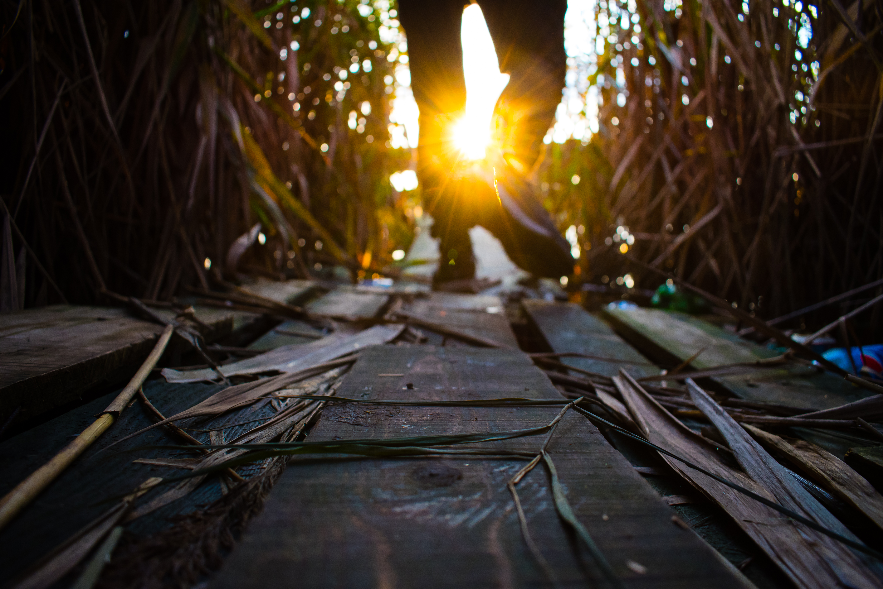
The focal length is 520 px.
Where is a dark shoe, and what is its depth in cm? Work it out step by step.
Position in the image: (526, 226)
Edges: (493, 162), (556, 277)
Size in pixels = sqrt((556 - 493)**2 + (277 - 162)**2) = 131 px
Real size ~ 24.3 cm
Distance = focal length * real size / size in pixels = 520 * 24.3 / 131 = 96.5 cm
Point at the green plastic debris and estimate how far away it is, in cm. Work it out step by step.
Position in the image: (678, 299)
Edges: (653, 293), (710, 308)
Size in pixels = sqrt((710 - 653)**2 + (308 - 293)**2) = 59 px
Real size ~ 10.6 cm
Distance = focal length * real size / size in pixels = 520 * 10.6 / 59 = 93.4 cm
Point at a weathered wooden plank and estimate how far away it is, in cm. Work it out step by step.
Position in the image: (730, 350)
Edges: (603, 311), (860, 398)
Size in pixels = sqrt((860 - 603)**2 + (398 - 311)**2) = 271 px
Real size ~ 33.3 cm
Distance = focal length * real size / size in pixels = 520 * 33.3 / 271 = 63.9 cm
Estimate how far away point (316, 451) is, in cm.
35.1
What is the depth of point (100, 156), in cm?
59.3
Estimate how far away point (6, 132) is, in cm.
54.3
